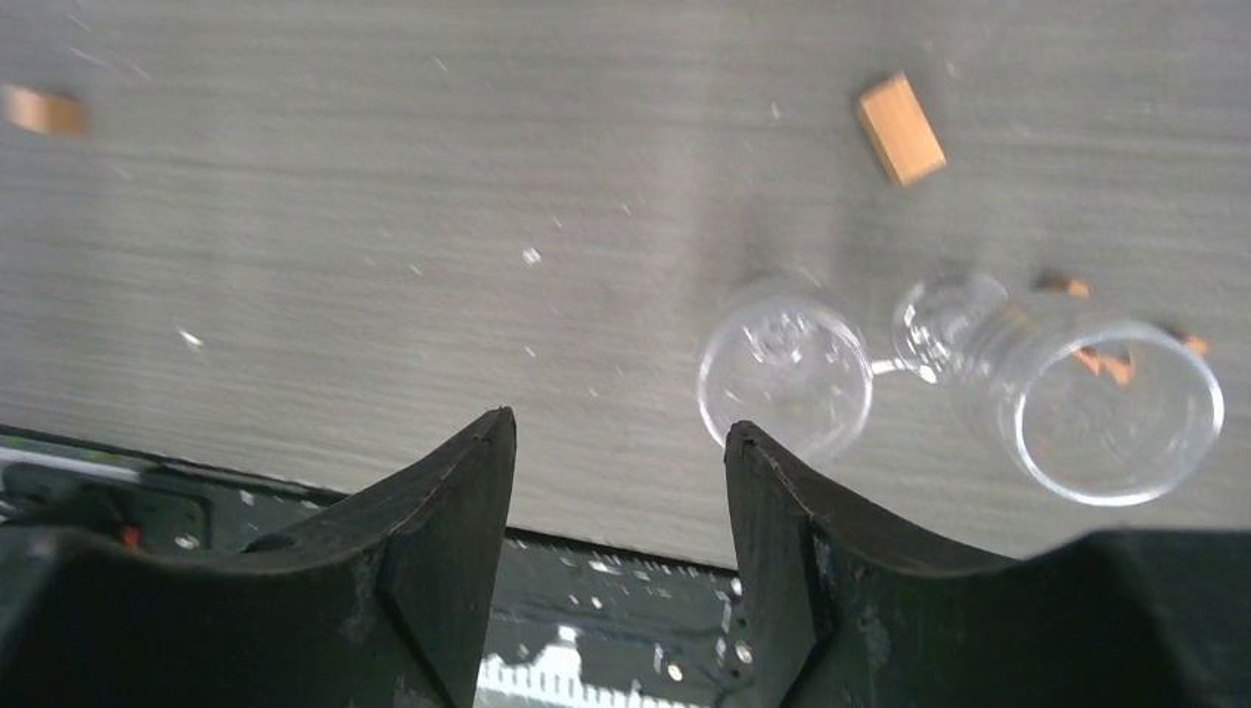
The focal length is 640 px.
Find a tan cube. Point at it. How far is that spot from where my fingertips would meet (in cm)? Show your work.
Where the fingertips would meet: pixel (615, 428), depth: about 14.9 cm
Tan cube: pixel (900, 133), depth: about 33.2 cm
Forward = object depth - fingertip depth = 33.2 - 14.9 = 18.3 cm
Right of the fingertips: about 14.6 cm
Down from the fingertips: about -13.4 cm
Total distance = sqrt(forward^2 + right^2 + down^2) = sqrt(18.3^2 + 14.6^2 + (-13.4)^2) = 27.0 cm
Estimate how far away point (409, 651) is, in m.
0.078
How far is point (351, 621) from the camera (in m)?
0.061
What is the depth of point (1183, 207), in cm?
33.6
